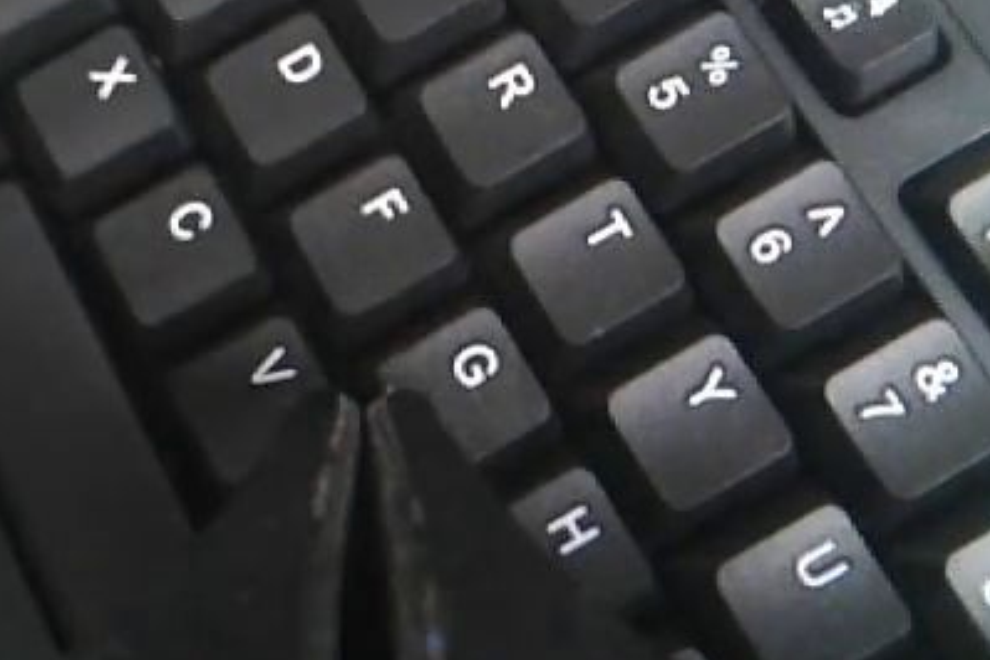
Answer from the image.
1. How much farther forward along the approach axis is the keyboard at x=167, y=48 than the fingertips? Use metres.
0.034 metres.
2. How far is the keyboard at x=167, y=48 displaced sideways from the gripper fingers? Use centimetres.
2.1 centimetres to the left.
